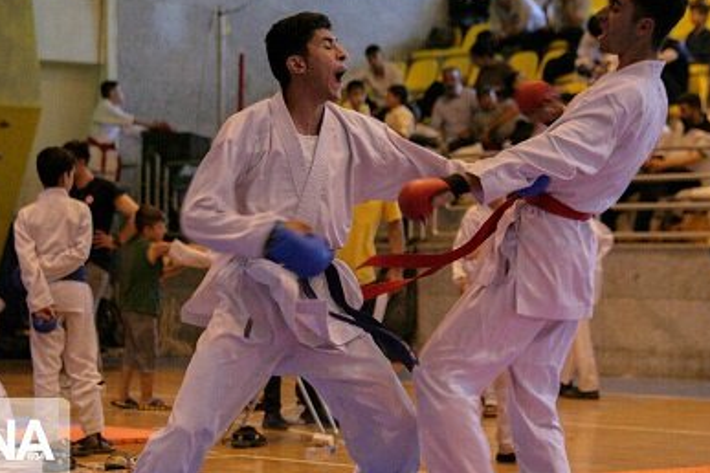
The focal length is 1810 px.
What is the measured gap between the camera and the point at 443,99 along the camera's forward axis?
58.1 feet

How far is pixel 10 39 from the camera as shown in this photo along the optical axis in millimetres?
17267

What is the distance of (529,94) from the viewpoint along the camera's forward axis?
19.6 ft

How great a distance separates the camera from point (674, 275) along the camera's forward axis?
47.0 feet

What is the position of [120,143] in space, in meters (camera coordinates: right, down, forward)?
(-2.46, -0.97, 19.02)

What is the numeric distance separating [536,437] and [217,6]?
15.5 meters

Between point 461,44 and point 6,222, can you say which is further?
point 461,44

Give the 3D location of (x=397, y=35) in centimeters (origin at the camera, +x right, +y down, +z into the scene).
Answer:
(50, -239, 2158)

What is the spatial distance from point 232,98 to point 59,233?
11.6m

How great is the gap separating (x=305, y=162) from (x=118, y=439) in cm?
472

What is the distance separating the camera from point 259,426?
33.4ft

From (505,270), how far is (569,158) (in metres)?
0.40

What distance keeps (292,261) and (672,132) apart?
34.2 ft

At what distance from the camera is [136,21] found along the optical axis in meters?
19.6

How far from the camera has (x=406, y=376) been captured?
563 inches

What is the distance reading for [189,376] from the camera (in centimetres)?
504

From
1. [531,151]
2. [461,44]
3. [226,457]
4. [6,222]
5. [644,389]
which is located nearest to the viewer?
[531,151]

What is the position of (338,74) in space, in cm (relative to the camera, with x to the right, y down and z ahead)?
(-5, -47, 519)

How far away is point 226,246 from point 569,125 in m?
1.04

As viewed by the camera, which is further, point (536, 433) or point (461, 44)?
point (461, 44)

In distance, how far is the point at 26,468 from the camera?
23.5 feet

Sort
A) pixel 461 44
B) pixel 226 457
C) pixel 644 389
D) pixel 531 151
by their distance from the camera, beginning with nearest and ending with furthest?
pixel 531 151, pixel 226 457, pixel 644 389, pixel 461 44

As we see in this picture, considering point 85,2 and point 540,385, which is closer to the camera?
point 540,385
